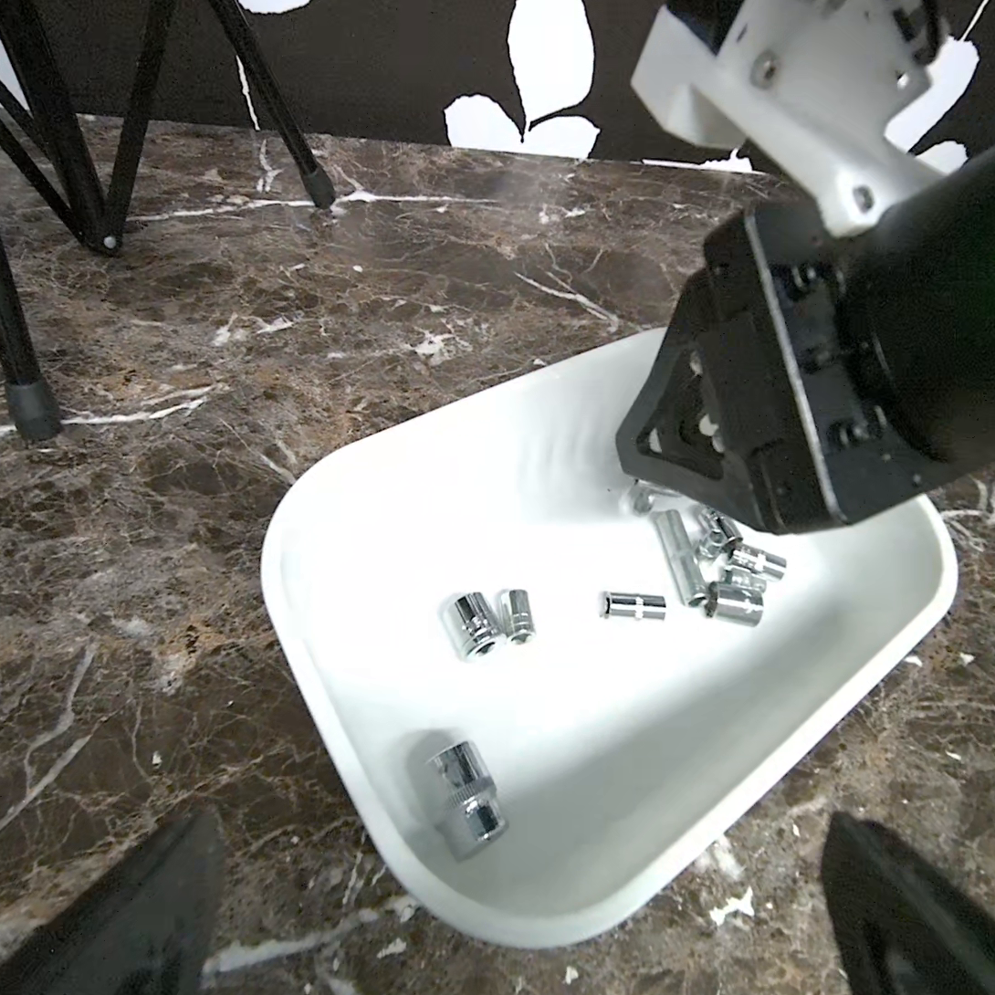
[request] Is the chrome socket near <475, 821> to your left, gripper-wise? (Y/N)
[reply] Y.
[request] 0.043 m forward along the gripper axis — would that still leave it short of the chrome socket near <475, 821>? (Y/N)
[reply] Y.
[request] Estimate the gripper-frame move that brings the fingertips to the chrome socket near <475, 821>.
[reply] Left 0.017 m, then down 0.088 m, then forward 0.071 m.
